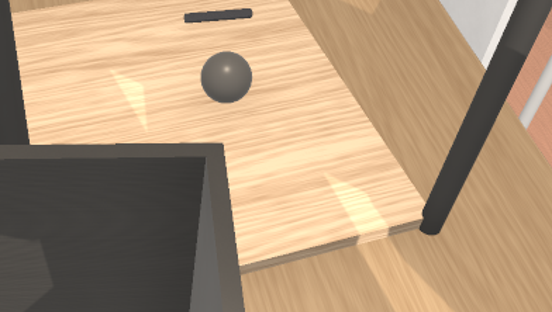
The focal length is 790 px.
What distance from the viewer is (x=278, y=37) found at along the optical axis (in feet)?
2.236

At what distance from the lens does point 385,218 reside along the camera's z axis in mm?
561

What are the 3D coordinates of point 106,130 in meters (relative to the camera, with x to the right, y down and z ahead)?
(-0.127, -0.020, 0.582)

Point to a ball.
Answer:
(226, 78)

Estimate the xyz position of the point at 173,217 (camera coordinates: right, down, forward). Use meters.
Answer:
(-0.042, 0.025, 0.321)

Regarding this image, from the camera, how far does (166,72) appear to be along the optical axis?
2.079 feet

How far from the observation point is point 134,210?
31.5 centimetres

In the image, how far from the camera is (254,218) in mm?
545

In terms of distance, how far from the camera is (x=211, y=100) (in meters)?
0.618

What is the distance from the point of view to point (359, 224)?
1.820 feet

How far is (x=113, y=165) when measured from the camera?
0.961ft
